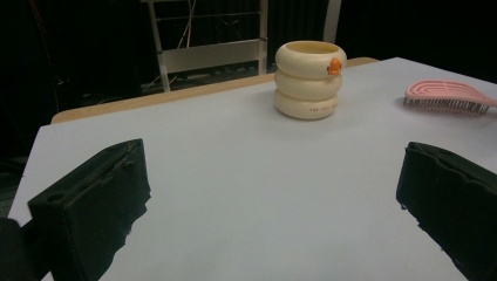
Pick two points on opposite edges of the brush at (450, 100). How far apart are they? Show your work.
True size ≈ 5.4 cm
Endpoints: (449, 112), (452, 81)
Apparent size = √((452 − 449)² + (112 − 81)²) = 31 px
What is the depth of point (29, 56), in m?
1.101
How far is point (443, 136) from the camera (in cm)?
35.4
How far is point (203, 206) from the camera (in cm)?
24.9
